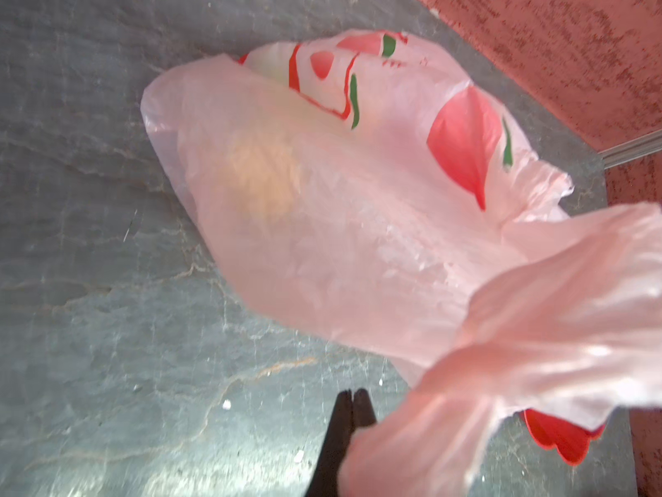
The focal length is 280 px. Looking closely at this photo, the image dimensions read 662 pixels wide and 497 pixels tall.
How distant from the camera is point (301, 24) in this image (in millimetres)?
331

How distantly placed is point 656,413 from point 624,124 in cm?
60.3

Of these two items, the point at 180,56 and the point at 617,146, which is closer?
the point at 180,56

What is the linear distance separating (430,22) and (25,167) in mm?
527

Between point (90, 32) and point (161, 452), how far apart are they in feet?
1.03

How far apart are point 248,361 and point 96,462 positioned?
0.11 meters

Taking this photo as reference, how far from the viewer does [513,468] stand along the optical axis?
364 mm

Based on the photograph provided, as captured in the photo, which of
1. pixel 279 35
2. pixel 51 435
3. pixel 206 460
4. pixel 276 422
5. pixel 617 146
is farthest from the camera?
pixel 617 146

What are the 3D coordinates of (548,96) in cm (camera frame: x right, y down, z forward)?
(48.3, -31.3, 57.6)

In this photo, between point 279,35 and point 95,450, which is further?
point 279,35

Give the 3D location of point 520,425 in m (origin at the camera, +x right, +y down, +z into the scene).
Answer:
(0.275, 0.238, 0.383)

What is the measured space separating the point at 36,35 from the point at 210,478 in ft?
1.13

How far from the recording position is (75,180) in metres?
0.22

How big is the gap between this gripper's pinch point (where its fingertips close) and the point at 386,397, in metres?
0.24

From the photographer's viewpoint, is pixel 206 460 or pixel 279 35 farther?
pixel 279 35

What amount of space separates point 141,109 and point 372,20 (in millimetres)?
317

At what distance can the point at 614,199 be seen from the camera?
2.219 ft

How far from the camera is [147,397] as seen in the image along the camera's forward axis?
220mm

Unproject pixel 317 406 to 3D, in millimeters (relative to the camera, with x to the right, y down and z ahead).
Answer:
(-11, 141, 270)

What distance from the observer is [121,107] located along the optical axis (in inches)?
9.57

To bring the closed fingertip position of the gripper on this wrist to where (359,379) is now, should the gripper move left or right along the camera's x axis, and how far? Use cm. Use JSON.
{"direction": "right", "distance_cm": 2.4}

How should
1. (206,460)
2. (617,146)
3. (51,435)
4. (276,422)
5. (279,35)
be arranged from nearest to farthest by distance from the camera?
(51,435) < (206,460) < (276,422) < (279,35) < (617,146)

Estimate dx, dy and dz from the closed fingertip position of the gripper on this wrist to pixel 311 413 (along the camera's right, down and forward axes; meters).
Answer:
(-0.023, 0.095, 0.172)

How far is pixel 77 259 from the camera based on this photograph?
21.7 centimetres

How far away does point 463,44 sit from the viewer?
468mm

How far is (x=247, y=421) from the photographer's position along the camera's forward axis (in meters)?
0.24

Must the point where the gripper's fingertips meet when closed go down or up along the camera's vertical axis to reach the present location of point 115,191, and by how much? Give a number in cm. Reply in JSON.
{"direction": "up", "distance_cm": 9.2}
